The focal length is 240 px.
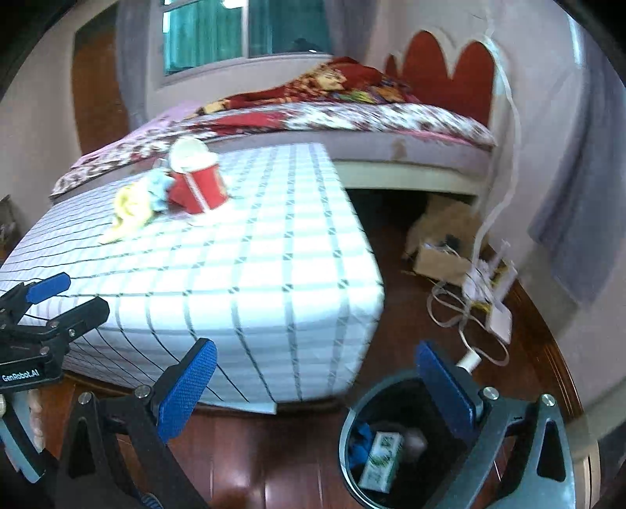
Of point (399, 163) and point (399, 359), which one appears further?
point (399, 163)

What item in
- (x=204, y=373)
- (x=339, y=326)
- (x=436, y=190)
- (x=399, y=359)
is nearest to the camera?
(x=204, y=373)

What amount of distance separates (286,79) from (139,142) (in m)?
1.568

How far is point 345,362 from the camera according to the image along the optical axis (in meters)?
0.266

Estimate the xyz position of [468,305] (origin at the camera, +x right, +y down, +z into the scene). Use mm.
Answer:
(520, 121, 694)

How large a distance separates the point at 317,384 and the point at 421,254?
628mm

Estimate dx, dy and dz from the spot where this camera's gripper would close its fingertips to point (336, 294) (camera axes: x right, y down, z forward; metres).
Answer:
(0.016, -0.017, 0.064)

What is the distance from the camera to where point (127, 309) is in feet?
0.597

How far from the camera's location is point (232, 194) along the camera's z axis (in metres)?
0.346

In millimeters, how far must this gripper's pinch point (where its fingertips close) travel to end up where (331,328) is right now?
83

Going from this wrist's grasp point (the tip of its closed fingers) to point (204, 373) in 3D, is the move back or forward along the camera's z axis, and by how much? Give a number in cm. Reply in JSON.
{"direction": "back", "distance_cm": 3.7}

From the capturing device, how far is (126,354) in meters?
0.214

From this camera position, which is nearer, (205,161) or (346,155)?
(205,161)

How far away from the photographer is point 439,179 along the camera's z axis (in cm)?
75.5

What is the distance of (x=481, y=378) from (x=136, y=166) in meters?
1.263

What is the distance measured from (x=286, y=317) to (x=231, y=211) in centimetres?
18.3

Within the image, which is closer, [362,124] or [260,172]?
[260,172]

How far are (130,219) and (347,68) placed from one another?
156.3 centimetres

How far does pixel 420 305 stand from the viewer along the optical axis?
2.376 feet

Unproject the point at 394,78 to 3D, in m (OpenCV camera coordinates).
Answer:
(0.514, -1.246, 1.132)

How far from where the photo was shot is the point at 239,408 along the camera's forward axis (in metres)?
0.408

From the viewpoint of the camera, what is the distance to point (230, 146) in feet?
1.997

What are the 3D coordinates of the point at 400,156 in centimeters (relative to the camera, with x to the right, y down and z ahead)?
(27.8, -37.0, 68.6)

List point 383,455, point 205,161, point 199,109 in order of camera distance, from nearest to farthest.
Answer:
point 205,161 < point 383,455 < point 199,109

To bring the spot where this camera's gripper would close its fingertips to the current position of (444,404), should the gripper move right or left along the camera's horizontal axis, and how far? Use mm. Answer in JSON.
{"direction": "right", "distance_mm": 49}

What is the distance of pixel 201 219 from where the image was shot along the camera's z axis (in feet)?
0.906

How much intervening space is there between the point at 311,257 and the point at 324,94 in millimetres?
1443
